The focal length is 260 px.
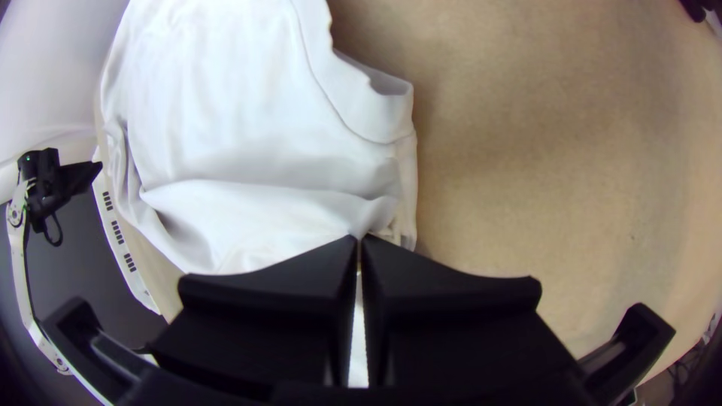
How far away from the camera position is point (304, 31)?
0.423 feet

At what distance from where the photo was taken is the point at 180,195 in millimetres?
210

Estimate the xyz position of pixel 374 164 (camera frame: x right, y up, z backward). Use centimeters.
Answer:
(0.6, 0.4, -12.9)

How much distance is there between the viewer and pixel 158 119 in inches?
8.60

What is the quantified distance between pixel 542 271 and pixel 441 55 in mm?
135

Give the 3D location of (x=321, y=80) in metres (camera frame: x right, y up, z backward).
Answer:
(-0.021, 0.049, -0.131)

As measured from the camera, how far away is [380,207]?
12.4cm

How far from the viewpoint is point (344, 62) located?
0.409 feet

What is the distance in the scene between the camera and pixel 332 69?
12.6 cm

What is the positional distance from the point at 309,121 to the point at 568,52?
0.479 feet

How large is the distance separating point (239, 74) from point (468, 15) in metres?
0.149

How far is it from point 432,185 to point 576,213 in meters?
0.086

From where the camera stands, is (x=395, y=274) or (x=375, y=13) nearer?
(x=395, y=274)

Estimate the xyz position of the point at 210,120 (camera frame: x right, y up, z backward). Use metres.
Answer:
(-0.122, 0.042, -0.179)

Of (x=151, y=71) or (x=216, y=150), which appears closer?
(x=216, y=150)

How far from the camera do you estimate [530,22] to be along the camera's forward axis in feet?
0.297

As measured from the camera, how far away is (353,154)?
0.134 meters

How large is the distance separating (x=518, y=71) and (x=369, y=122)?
0.258ft

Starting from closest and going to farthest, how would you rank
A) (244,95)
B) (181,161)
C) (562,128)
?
(562,128), (244,95), (181,161)

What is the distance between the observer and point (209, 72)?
0.170 metres

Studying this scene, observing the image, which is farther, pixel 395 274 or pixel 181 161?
pixel 181 161

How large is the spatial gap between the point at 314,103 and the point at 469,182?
93 mm

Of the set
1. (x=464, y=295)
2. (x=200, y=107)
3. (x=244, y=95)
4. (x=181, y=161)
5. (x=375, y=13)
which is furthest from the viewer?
(x=181, y=161)
